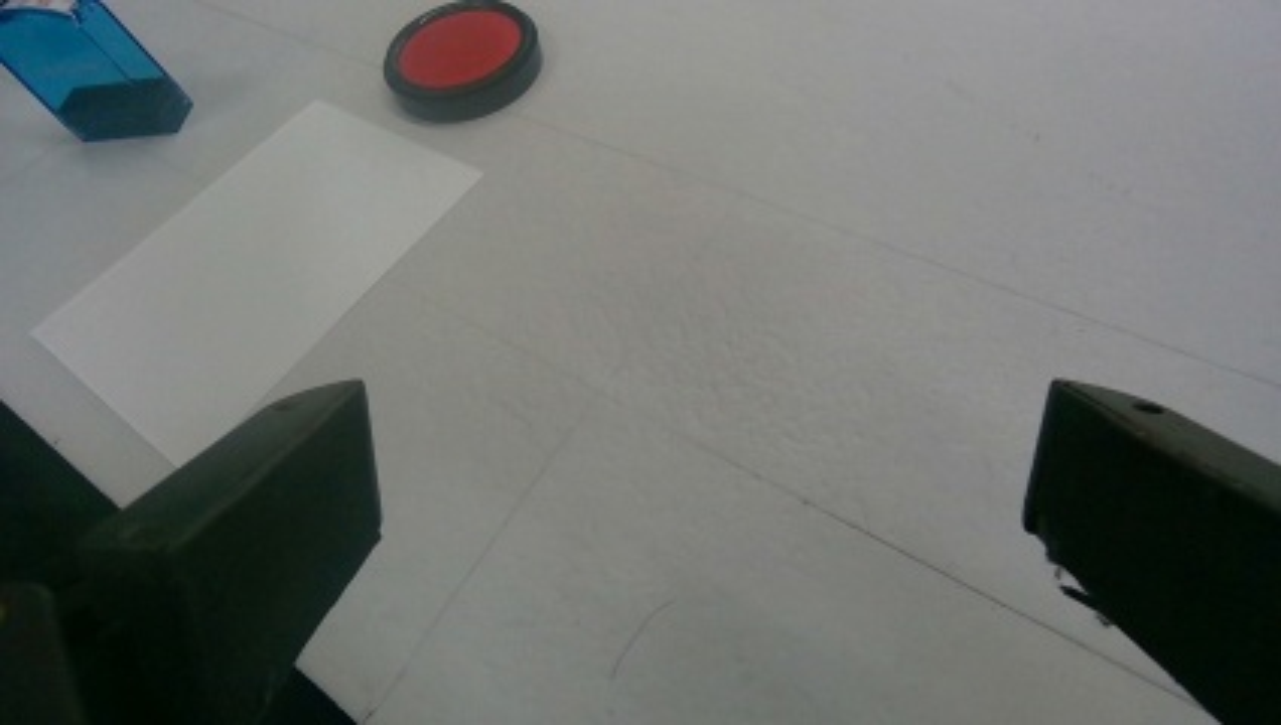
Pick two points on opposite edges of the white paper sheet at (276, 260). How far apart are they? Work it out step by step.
True span ≈ 14.6 cm
Opposite edges: (105, 401), (416, 146)
Span in the image = √((416 − 105)² + (401 − 146)²) = 402 px
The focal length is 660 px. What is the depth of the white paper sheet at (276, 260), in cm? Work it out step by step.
Depth = focal length × true span / span in the image = 660 × 14.6 / 402 = 24.0 cm
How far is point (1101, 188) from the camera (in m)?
0.219
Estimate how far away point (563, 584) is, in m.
0.175
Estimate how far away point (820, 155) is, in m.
0.242
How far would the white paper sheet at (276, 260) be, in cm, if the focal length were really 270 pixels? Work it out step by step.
Depth = focal length × true span / span in the image = 270 × 14.6 / 402 = 9.8 cm
